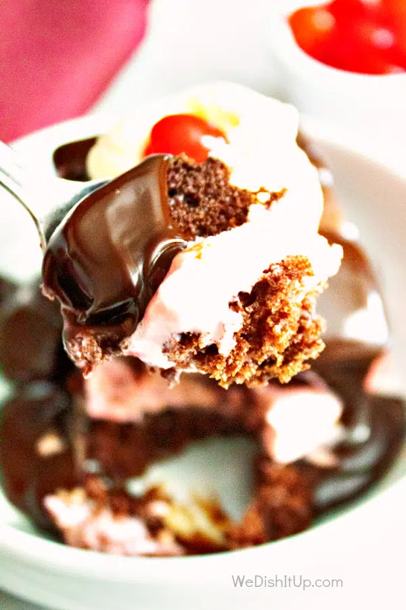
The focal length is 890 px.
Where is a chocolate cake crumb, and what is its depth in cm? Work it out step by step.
Position in the image: (264, 331)
Edge pixels: (207, 373), (321, 289)
Span in the image = √((321 − 207)² + (373 − 289)²) = 142 px
True span ≈ 2.5 cm
Depth = focal length × true span / span in the image = 890 × 2.5 / 142 = 15.7 cm
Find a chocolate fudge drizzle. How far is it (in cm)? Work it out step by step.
Position in the image: (113, 253)
Edge pixels: (68, 350), (159, 154)
Span in the image = √((159 − 68)² + (350 − 154)²) = 216 px
True span ≈ 3.7 cm
Depth = focal length × true span / span in the image = 890 × 3.7 / 216 = 15.2 cm
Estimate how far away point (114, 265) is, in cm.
15.2
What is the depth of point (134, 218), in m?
0.15
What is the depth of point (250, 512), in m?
0.20
